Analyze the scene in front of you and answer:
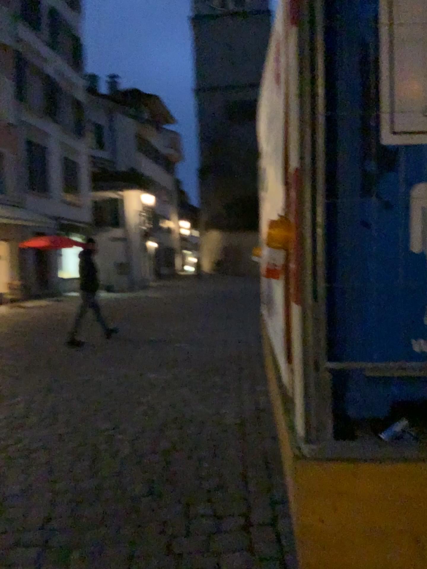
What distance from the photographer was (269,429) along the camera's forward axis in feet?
10.5

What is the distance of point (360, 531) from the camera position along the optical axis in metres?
1.66

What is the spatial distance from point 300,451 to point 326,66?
1.43 metres

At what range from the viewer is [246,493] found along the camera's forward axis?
2428 millimetres

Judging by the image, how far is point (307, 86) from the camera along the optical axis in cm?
169

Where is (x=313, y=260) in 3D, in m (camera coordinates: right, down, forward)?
(0.37, -0.07, 1.75)

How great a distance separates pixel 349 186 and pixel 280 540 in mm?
1503

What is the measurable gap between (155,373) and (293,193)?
361cm

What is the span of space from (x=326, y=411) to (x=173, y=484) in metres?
1.23

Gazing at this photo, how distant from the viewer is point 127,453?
305cm

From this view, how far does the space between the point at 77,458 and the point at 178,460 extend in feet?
2.23

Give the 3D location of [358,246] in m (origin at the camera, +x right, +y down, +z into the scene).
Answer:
(0.54, -0.12, 1.76)

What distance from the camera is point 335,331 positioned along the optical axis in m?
1.79

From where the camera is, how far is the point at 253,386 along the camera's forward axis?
4.20 metres

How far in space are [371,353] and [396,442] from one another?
1.08ft

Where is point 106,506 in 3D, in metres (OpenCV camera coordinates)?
(-0.55, 1.18, 2.45)

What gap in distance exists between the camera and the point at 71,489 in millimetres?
2658

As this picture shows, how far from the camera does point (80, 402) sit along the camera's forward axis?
4.18 meters
